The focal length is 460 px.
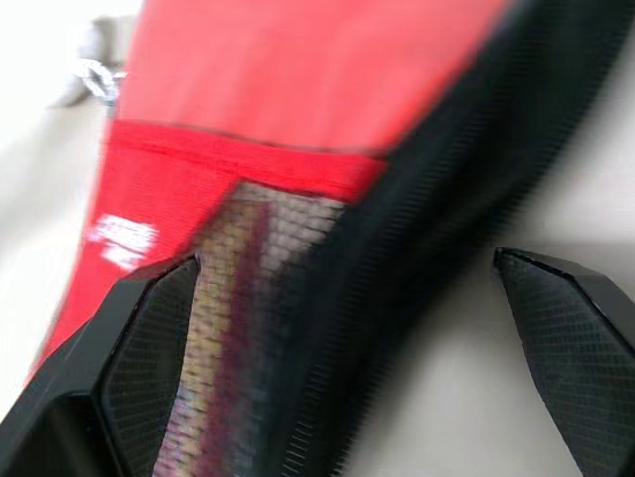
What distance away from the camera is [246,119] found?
0.406ft

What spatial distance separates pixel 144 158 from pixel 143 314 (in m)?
0.080

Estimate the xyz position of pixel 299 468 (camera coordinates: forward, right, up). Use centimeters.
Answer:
(9.4, -0.4, -4.7)

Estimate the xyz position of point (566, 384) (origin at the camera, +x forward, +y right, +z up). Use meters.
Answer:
(0.079, 0.042, -0.025)

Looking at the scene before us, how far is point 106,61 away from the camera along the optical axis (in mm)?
222

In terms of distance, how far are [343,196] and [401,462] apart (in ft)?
0.196

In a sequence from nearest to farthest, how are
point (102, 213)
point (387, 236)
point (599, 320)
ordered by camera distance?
point (599, 320), point (387, 236), point (102, 213)

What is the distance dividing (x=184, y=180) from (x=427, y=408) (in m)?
0.086

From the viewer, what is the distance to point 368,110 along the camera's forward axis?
106 millimetres

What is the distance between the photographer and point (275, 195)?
0.112m

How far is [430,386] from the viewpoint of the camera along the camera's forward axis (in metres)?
0.102

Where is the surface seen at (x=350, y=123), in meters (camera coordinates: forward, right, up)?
(0.108, 0.008, 0.028)

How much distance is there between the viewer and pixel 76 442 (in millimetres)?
58

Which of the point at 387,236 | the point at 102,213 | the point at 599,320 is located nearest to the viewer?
the point at 599,320

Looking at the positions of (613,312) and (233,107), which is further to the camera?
(233,107)

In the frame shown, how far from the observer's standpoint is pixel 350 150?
0.105 m

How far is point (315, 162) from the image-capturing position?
107 mm

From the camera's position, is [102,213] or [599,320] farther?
[102,213]

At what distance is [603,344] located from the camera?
6.9 centimetres

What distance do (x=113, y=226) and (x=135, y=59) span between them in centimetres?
5.9

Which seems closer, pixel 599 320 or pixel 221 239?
pixel 599 320

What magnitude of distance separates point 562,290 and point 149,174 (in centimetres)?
11.1

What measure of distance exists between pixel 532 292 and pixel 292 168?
0.059 metres
